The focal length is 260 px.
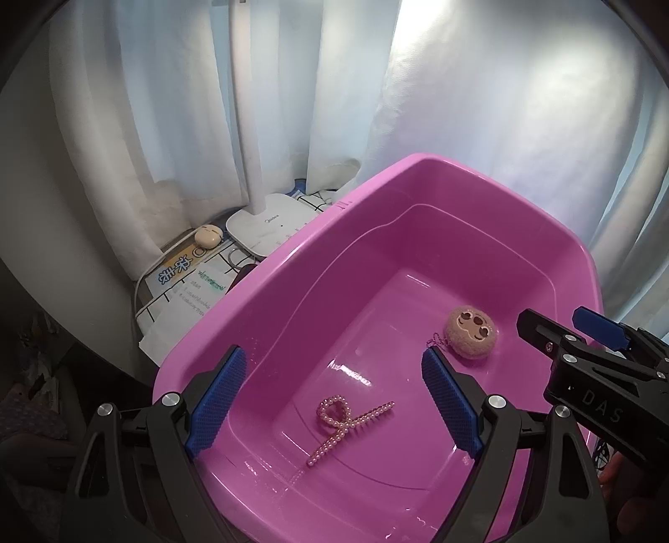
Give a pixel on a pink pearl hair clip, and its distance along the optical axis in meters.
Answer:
[347,426], 0.230 meters

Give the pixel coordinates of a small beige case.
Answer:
(208,236)

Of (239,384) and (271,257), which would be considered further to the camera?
(271,257)

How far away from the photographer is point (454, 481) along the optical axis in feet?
0.678

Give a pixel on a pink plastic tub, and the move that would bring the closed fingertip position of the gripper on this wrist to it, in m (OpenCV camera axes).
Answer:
[293, 251], offset (-0.025, -0.052, 0.027)

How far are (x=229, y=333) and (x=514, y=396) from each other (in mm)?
281

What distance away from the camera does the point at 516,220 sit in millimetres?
241

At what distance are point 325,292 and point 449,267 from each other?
8.35 inches

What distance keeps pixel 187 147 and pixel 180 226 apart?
16.8cm

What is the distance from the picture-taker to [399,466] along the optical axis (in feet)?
0.736

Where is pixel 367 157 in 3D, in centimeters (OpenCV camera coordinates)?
(4.0, -14.8, 28.6)

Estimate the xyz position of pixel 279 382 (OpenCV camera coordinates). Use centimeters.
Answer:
(-5.0, 9.3, 21.6)

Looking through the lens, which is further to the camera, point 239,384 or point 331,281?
point 331,281

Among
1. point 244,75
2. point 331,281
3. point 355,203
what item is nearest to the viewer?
point 355,203

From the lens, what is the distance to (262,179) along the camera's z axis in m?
0.401

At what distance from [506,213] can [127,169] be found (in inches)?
20.70

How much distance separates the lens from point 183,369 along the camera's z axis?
106 mm

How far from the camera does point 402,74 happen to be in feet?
0.616

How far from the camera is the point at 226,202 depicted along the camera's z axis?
0.411 meters

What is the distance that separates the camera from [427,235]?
1.078 ft
